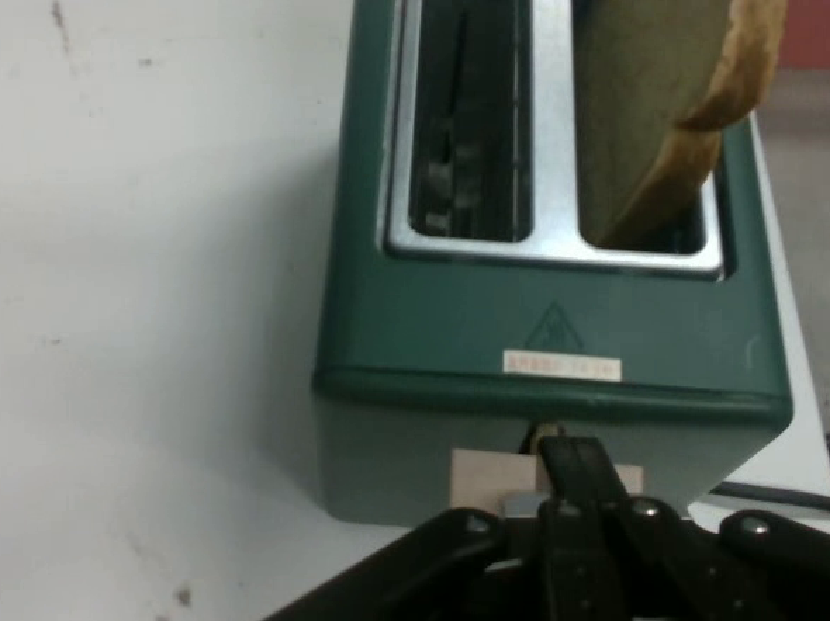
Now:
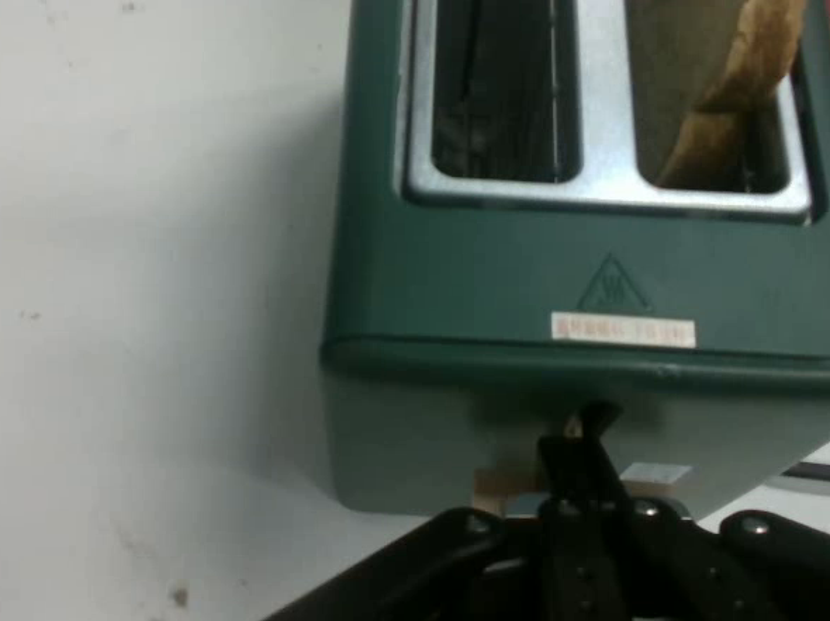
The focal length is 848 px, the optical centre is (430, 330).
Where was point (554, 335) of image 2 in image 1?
[506, 369]
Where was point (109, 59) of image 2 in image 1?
[127, 108]
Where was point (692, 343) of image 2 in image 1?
[618, 378]
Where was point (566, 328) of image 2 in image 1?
[515, 363]
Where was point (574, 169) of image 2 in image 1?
[527, 231]
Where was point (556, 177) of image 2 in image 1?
[514, 236]
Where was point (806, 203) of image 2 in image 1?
[719, 262]
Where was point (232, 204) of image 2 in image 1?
[237, 242]
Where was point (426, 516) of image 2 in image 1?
[407, 525]
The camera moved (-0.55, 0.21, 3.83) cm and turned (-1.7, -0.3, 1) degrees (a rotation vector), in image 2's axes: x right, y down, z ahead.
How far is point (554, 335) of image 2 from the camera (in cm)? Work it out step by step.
In image 1: (506, 369)
Lens distortion: small
Corrected for the turn = (506, 369) rotated by (1.7, 0.3, -1) degrees = (511, 342)
Shift in x = 511 - 554 = -43 px
Pixels from centre = 511 - 430 = 81 px
Depth = (focal length * move right - pixels from centre * move ahead) / shift = (848 * (-0.55) - 81 * 3.83) / (-43) = (-466.4 - 310.23) / (-43) = -776.63 / (-43) = 18.1 cm
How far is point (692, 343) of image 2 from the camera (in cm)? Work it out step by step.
In image 1: (618, 378)
Lens distortion: small
Corrected for the turn = (618, 378) rotated by (1.7, 0.3, -1) degrees = (623, 350)
Shift in x = 623 - 692 = -69 px
Pixels from centre = 623 - 430 = 193 px
Depth = (focal length * move right - pixels from centre * move ahead) / shift = (848 * (-0.55) - 193 * 3.83) / (-69) = (-466.4 - 739.19) / (-69) = -1205.59 / (-69) = 17.5 cm
